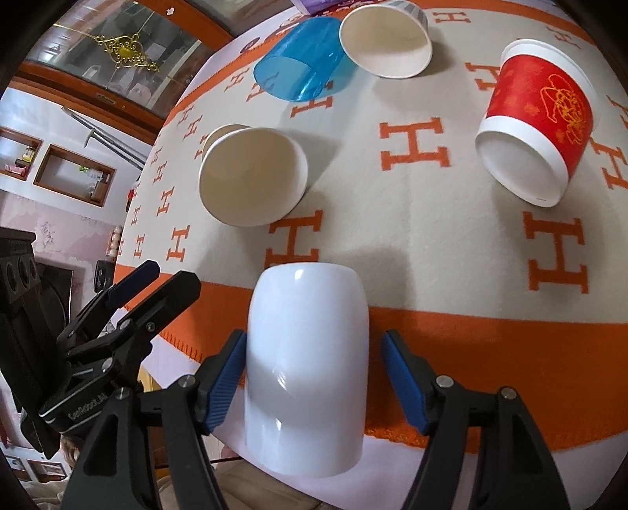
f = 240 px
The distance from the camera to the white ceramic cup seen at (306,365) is 8.2 centimeters.
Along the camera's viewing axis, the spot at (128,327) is 8.2 centimeters out.
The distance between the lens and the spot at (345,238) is 14.4 centimeters.
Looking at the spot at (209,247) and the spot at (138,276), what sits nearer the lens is the spot at (138,276).
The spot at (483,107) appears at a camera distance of 10.6 centimeters.
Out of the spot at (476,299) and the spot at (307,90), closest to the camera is the spot at (476,299).
